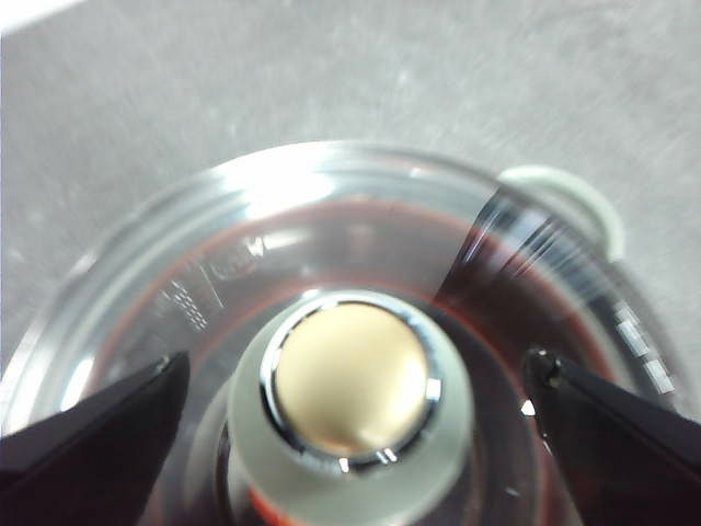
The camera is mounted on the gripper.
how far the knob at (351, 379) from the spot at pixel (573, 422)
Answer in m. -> I get 0.052 m.
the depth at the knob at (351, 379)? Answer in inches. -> About 5.0 in.
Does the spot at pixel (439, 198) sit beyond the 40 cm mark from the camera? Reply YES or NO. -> NO.
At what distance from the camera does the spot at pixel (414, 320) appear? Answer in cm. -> Around 13.7 cm.
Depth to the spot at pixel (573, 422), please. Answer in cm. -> Maybe 11.0 cm.
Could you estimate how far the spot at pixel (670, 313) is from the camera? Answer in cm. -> Depth: 34.1 cm.
